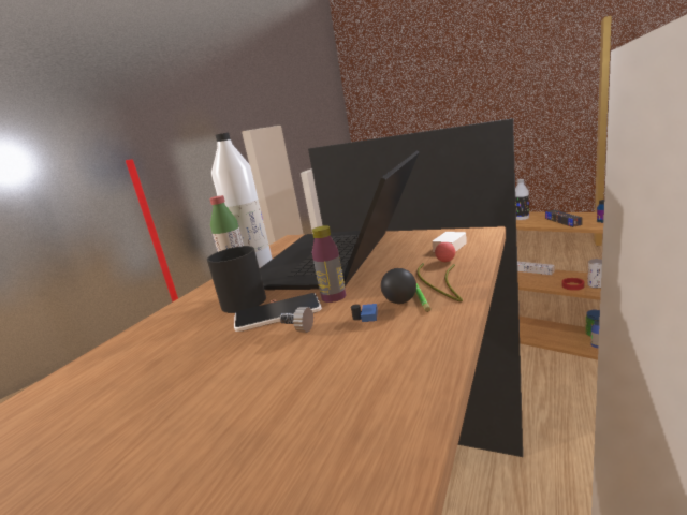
Let me know whether the bottle at 327,265 is farther from the camera than 50 cm. (Y/N)
Answer: Y
Let me know whether point 298,314 is farther from the camera than 30 cm. (Y/N)
Answer: Y
Let me know whether the ball at 398,285 is farther from the camera than 100 cm. (Y/N)
Answer: N
Let me know whether the bolt at 300,319 is farther from the camera than 27 cm. (Y/N)
Answer: Y
Let me know whether the phone at 273,311 is farther from the camera than 100 cm. (Y/N)
Answer: N
